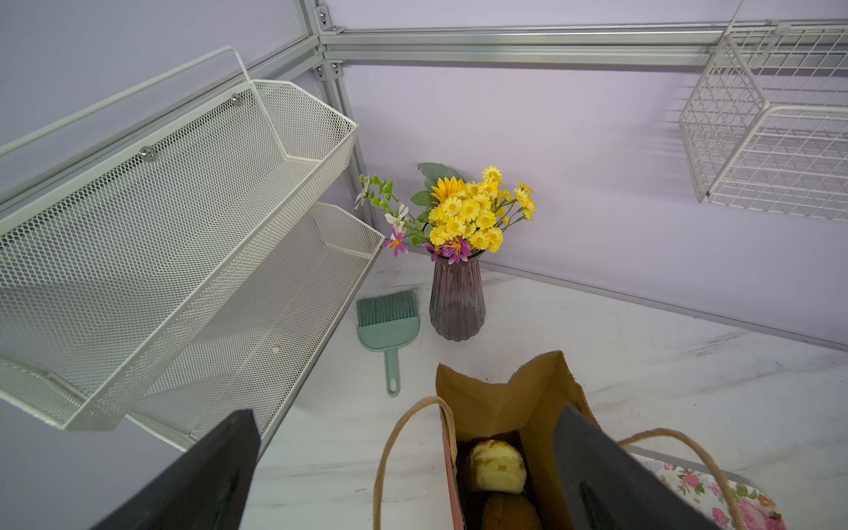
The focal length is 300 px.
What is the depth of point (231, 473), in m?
0.082
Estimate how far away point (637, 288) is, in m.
0.563
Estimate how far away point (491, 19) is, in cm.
37.8
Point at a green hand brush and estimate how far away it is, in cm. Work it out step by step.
Location: (387, 330)
Endpoints: (385, 295), (395, 396)
Apparent size = √((395 − 385)² + (396 − 295)²) = 101 px
Physical size ≈ 18.7 cm
Distance = focal length × physical size ÷ apparent size = 300 × 18.7 ÷ 101 = 55.5 cm
